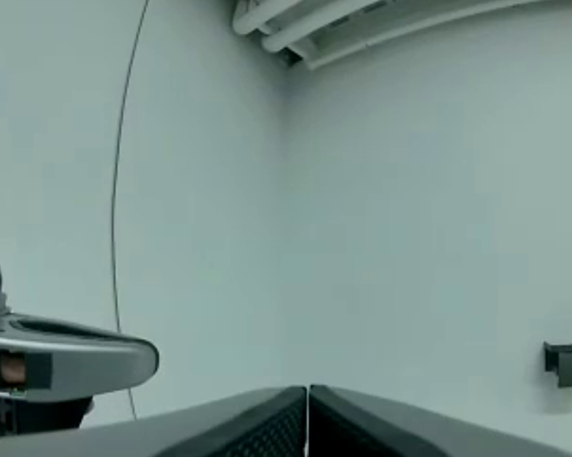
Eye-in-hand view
Question: camera to the surface at (254, 355) distance pls
(Unit: mm) No need to be exact.
Answer: The camera is 1090 millimeters from the surface at (254, 355).

Question: What's the range from the camera to the surface at (125, 186)? (Unit: mm) No need to be exact.
Answer: The depth is 794 millimeters.

Question: Give me the depth of the surface at (438, 76). (Unit: mm) No need to be exact.
Answer: The depth is 1090 millimeters.

Question: How much distance separates the camera from the surface at (374, 325)? (Unit: mm) No need to be exact.
Answer: I'd estimate 1014 millimeters.

Question: What's the distance from my viewpoint to the surface at (379, 219)? (Unit: mm) No need to be exact.
Answer: That's 1109 millimeters.

Question: Tell me the distance between the surface at (374, 325) and the surface at (438, 76). (Unit: mm) No need to be exact.
Answer: My estimate is 1108 millimeters.

